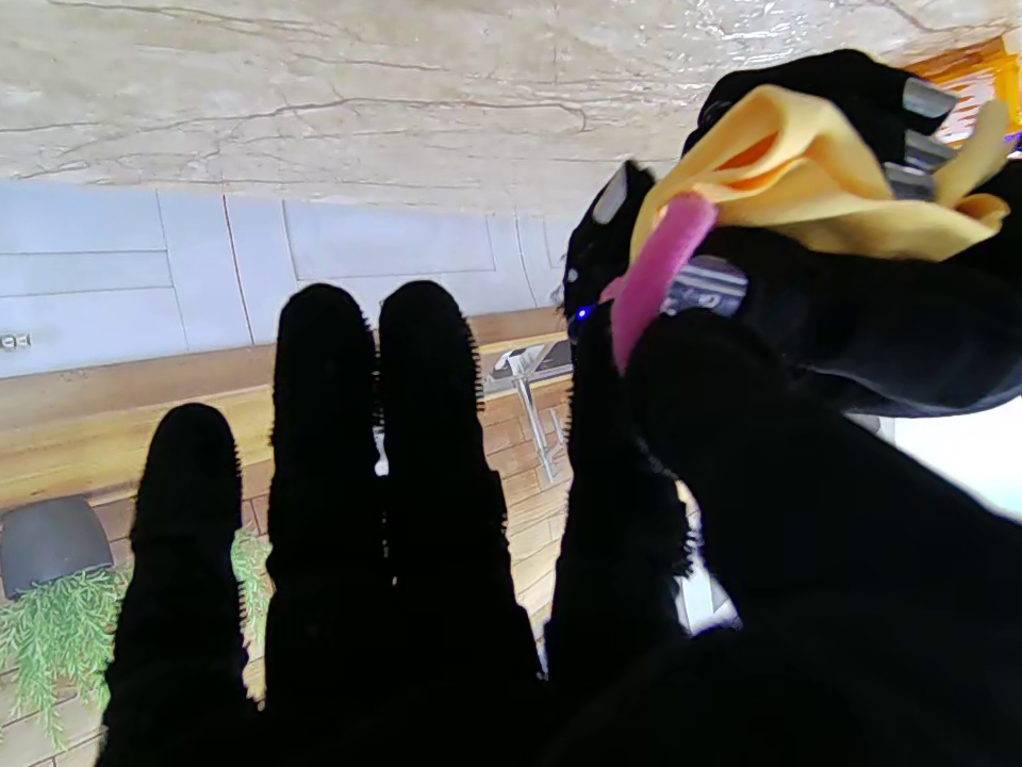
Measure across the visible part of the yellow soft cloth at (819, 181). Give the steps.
Real size ~ 2.9 cm
Edges: (819, 98), (819, 250)
Size in the image = 250 - 98 = 152 px
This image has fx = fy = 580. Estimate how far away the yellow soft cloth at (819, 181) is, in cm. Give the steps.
Depth = focal length * real size / size in the image = 580 * 2.9 / 152 = 11.1 cm
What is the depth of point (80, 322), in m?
0.38
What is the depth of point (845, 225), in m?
0.12
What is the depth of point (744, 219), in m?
0.12
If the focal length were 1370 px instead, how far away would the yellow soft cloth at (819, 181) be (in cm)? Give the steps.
Depth = focal length * real size / size in the image = 1370 * 2.9 / 152 = 26.1 cm
